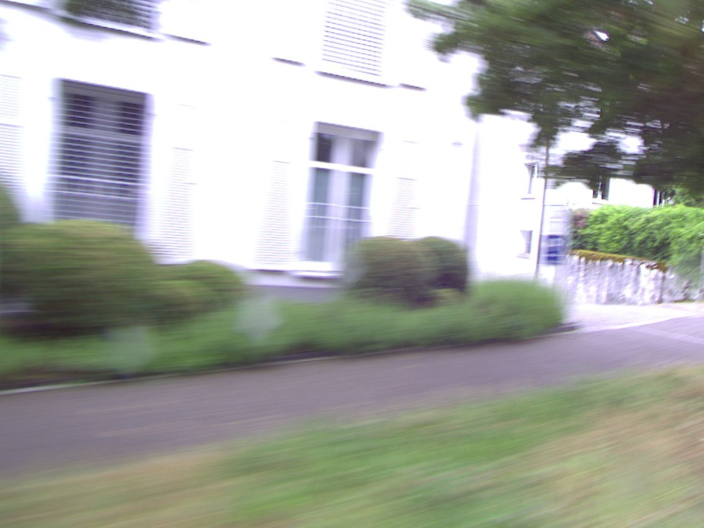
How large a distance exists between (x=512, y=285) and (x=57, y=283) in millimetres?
5214

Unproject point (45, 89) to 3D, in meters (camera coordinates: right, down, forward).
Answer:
(-3.92, -2.18, 7.84)

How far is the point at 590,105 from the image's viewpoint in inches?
239

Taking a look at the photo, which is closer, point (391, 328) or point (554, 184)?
point (391, 328)

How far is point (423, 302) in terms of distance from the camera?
736 centimetres

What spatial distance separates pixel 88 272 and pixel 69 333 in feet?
2.94

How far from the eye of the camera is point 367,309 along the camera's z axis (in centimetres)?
656

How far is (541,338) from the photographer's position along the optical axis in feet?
23.4

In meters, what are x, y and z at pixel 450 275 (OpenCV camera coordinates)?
(1.40, 0.15, 7.88)

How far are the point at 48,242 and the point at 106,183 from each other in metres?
2.97

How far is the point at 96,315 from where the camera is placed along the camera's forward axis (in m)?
5.57

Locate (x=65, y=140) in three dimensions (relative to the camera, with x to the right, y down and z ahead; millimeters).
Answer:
(-3801, -1606, 8139)

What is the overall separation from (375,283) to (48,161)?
4661mm

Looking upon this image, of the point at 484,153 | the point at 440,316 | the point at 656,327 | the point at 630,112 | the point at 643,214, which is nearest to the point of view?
the point at 630,112

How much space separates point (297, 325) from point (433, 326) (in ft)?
5.16

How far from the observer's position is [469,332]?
270 inches

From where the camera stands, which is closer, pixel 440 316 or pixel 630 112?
pixel 630 112

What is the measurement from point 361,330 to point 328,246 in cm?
323

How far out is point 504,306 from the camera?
23.9 feet

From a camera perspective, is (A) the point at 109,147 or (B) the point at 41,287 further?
(A) the point at 109,147

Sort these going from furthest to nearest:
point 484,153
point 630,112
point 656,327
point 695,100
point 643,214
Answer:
point 643,214
point 484,153
point 656,327
point 630,112
point 695,100

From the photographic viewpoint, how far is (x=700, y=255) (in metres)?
13.7

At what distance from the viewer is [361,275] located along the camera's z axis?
714 cm
